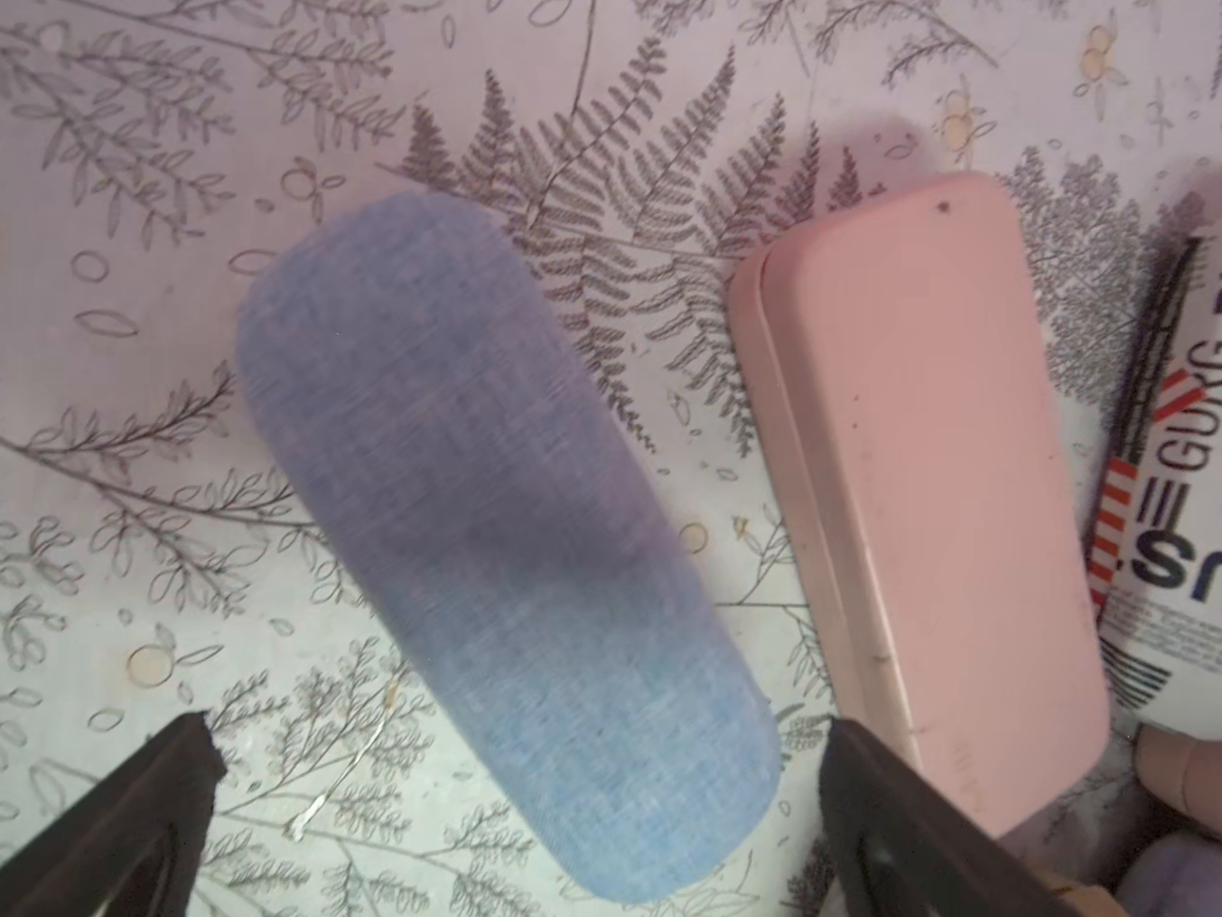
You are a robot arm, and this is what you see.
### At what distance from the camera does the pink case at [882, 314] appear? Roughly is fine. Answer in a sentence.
It's 142 mm away.

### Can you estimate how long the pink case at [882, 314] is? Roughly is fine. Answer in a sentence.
I'd say 160 mm.

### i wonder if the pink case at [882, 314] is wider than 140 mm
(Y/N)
N.

